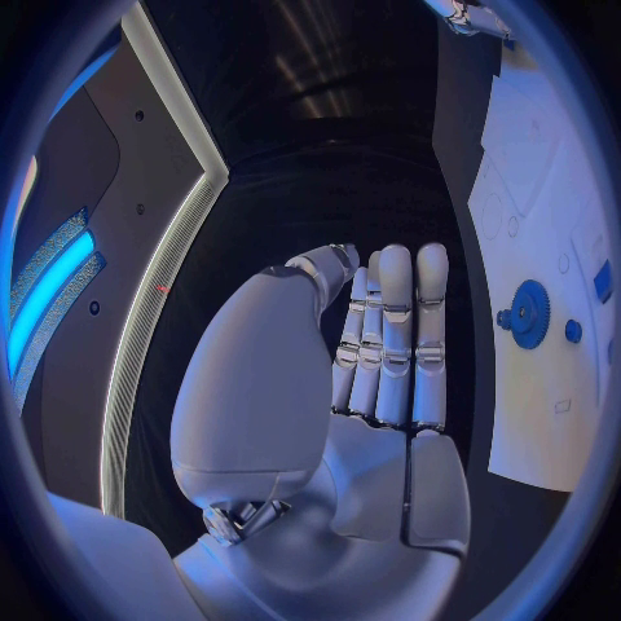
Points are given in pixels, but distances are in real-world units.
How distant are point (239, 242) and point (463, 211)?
1047 millimetres

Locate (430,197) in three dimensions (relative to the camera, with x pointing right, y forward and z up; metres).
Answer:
(0.576, 0.687, 0.452)

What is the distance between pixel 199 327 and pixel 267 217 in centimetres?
63.3

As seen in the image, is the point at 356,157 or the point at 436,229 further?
the point at 356,157

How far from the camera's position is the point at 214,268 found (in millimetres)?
984

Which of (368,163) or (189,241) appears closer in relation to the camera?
(368,163)

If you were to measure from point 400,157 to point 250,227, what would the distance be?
0.965m

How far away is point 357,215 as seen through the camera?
0.770m

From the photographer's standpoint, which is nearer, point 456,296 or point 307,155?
point 456,296

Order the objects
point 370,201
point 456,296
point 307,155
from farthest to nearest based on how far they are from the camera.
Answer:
1. point 307,155
2. point 370,201
3. point 456,296

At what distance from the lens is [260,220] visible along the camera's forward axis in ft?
3.210

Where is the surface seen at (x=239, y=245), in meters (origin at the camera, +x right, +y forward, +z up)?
(-0.431, 0.966, 0.316)

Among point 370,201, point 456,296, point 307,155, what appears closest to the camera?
point 456,296

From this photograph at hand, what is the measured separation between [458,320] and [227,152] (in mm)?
1965

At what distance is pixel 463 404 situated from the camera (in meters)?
0.420

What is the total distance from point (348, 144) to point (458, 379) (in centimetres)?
121.9

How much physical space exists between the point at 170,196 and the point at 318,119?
4.245 ft

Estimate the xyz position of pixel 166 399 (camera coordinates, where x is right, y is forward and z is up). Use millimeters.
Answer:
(-870, 784, -414)

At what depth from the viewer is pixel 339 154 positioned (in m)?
0.959

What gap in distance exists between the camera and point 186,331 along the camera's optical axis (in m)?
0.888

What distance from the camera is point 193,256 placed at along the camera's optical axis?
3.673 feet

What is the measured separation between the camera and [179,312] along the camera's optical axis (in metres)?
0.966

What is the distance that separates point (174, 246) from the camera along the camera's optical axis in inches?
44.01
